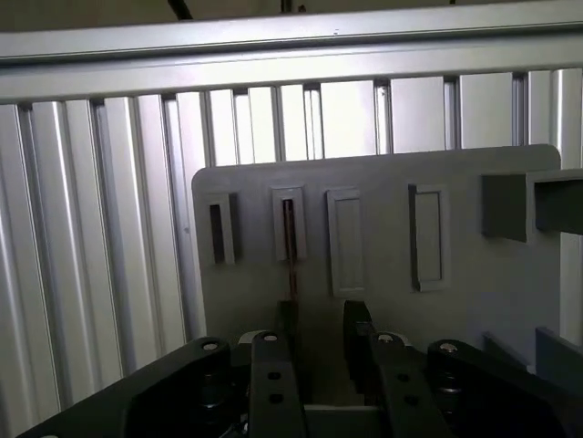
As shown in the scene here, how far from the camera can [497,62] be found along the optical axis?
199mm

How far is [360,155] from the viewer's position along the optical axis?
19.7 cm

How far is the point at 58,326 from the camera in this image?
21.1 cm

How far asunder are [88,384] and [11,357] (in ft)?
0.16

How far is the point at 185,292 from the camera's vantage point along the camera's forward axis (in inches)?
8.28

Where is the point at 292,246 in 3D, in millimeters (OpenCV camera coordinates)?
(0, 13, 194)

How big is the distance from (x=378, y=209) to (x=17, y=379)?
0.23 meters

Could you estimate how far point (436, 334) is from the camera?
207 millimetres

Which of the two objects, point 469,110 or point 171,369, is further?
point 469,110

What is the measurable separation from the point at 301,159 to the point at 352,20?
0.08 meters

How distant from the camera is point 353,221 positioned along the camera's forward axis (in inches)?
7.55

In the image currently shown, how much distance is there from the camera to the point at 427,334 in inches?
8.12

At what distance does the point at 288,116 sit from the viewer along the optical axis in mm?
201

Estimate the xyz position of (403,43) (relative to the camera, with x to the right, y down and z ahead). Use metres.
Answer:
(0.062, -0.101, 0.201)

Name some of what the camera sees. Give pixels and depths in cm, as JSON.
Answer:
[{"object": "slatted metal table", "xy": [91, 227], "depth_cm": 20.5}, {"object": "grey fixture plate", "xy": [383, 169], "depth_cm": 19.5}]

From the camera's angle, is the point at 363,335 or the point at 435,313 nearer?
the point at 363,335

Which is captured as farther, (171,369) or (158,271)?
(158,271)

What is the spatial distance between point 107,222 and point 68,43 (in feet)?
0.32
